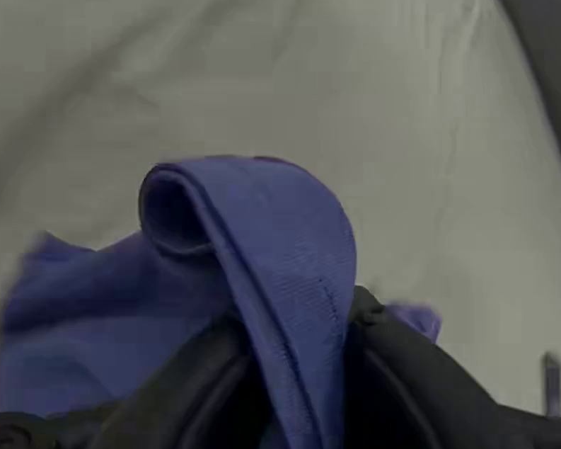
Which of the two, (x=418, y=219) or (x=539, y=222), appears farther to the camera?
(x=539, y=222)

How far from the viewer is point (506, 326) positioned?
20.72 inches

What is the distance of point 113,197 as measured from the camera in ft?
0.857

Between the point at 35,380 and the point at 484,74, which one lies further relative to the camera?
the point at 484,74

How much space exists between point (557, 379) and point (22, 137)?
81.9 cm

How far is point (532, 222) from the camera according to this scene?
698 mm

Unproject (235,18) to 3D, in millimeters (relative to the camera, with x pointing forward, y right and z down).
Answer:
(369, -50, -206)

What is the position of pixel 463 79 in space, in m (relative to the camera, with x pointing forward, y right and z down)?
(0.689, 0.356, -0.269)

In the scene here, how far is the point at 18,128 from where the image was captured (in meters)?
0.227

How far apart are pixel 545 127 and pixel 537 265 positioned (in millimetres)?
587

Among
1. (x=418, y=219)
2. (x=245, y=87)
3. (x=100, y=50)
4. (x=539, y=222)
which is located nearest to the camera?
(x=100, y=50)

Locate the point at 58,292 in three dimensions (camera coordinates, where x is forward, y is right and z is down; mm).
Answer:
(222, -132, 47)

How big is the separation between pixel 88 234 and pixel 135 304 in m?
0.056

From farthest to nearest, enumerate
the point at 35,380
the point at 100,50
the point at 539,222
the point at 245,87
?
the point at 539,222
the point at 245,87
the point at 100,50
the point at 35,380

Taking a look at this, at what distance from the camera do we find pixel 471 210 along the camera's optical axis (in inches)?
21.71

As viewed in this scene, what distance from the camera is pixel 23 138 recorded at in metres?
0.228

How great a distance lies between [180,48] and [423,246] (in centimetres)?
34.0

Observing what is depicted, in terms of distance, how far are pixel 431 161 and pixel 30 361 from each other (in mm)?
501

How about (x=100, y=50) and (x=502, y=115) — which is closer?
(x=100, y=50)

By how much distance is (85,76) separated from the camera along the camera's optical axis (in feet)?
0.862

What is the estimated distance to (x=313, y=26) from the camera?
0.444 meters

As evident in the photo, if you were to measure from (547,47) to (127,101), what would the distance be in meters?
1.371

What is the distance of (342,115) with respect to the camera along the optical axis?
43.1 cm
